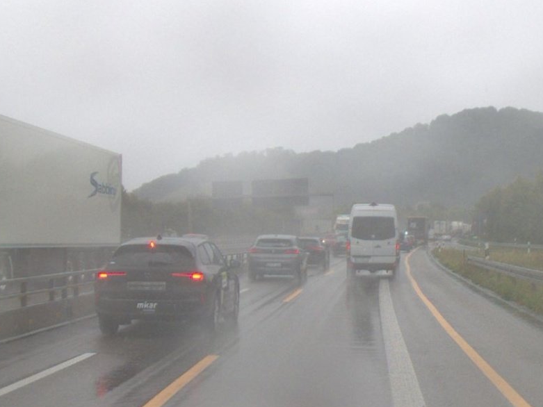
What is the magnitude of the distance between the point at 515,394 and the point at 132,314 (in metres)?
7.24

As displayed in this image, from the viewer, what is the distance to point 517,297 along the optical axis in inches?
1106

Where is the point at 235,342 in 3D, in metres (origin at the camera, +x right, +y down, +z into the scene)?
(-0.51, 1.91, 16.29)

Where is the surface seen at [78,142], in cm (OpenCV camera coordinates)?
(-547, -164, 3293)

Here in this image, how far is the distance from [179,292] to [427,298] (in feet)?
39.0

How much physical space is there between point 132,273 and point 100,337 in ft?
3.36

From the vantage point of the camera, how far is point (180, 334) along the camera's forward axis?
16211 mm

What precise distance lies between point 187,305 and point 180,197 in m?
1.48

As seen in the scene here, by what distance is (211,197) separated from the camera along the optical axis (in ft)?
53.7

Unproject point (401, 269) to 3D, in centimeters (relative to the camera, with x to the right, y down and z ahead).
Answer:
(465, 223, 3990)

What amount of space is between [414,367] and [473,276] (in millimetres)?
31130

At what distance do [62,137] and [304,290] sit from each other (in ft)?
25.2

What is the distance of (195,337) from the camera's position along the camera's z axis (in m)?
16.1

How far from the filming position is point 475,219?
54.6 meters

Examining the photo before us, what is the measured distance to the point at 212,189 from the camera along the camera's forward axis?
1625cm

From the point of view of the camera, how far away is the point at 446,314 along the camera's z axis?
21565 mm

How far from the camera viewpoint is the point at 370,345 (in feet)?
131

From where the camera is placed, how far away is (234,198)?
54.0ft
